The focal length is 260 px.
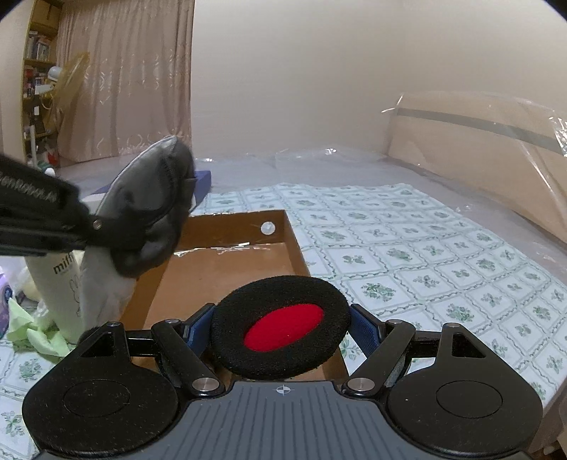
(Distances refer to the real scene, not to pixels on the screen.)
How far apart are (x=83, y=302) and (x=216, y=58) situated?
141.9 cm

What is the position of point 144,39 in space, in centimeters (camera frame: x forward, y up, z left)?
(141.8, 164.4, 110.7)

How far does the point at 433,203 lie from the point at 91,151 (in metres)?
2.420

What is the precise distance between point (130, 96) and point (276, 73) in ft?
4.185

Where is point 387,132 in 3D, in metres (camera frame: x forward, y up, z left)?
(1.484, 0.712, -0.660)

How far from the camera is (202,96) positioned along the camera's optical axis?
3.902 feet

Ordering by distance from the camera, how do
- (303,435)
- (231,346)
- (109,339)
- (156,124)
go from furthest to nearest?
(156,124) → (231,346) → (109,339) → (303,435)

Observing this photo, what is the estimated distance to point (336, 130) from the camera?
56.00 inches

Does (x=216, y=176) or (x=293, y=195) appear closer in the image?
(x=293, y=195)

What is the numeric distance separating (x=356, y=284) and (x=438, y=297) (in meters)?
0.133

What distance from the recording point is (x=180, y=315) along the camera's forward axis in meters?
0.308

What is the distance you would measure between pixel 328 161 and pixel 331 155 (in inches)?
5.24

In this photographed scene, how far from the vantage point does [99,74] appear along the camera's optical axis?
145.2 centimetres

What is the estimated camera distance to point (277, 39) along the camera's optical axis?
1114mm

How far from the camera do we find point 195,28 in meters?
0.991

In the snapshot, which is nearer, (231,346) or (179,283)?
(231,346)

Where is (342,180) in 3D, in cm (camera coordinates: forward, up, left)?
(89.1, 22.1, -20.7)

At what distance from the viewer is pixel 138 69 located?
1.533 meters

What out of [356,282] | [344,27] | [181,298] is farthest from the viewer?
[344,27]

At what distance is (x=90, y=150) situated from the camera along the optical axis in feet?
5.638

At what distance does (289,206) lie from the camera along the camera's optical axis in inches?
24.49

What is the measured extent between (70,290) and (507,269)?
0.741 m

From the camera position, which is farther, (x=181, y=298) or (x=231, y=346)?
(x=181, y=298)
